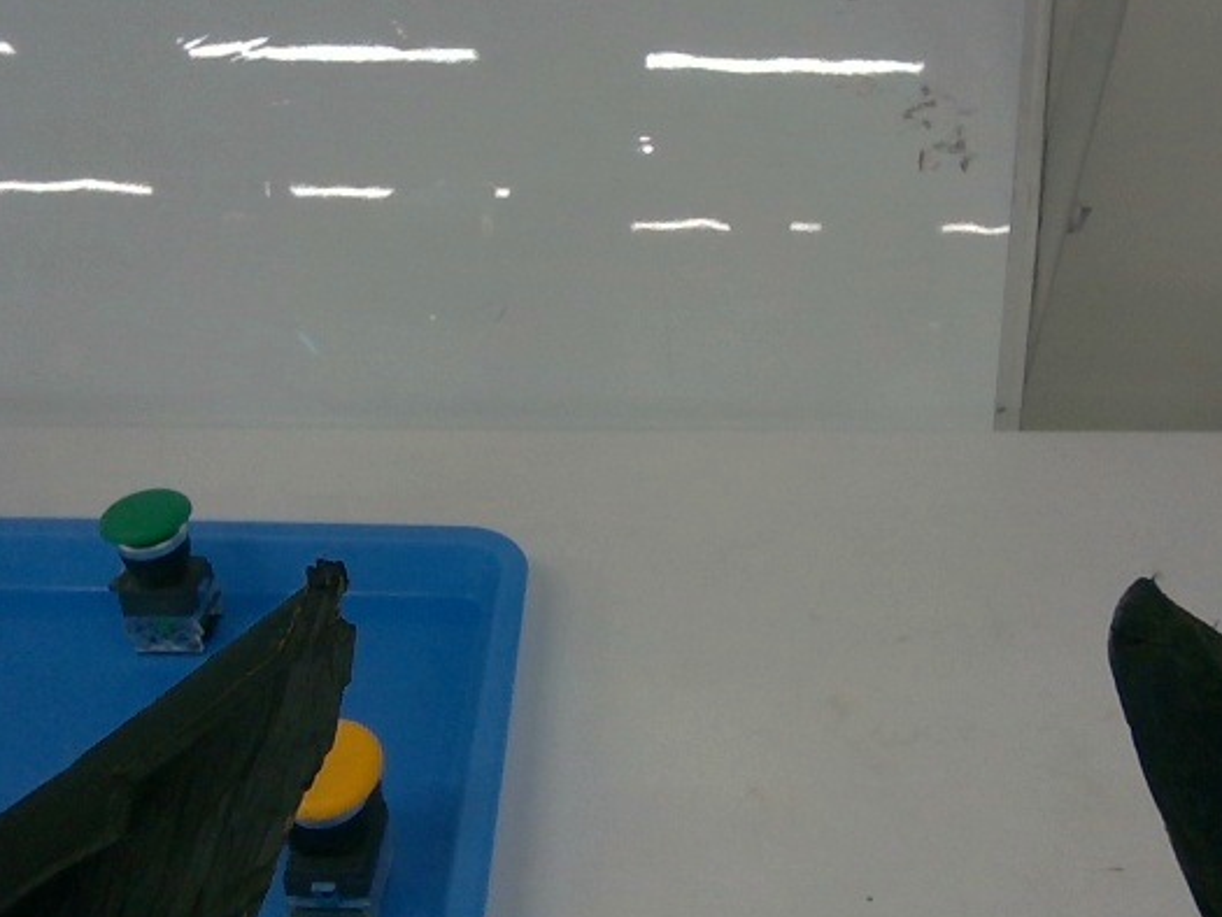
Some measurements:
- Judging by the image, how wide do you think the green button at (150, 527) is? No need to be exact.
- 38 mm
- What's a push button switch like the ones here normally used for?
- It's pressed by hand to start, stop or signal something on a machine or control panel.
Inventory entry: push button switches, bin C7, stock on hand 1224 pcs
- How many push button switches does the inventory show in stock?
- 1224 pcs
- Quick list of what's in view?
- Two push buttons, tray, white surface, gripper jaws, glossy panel
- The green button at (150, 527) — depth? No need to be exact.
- 412 mm
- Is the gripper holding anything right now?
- No, the jaws are open with nothing held between them.
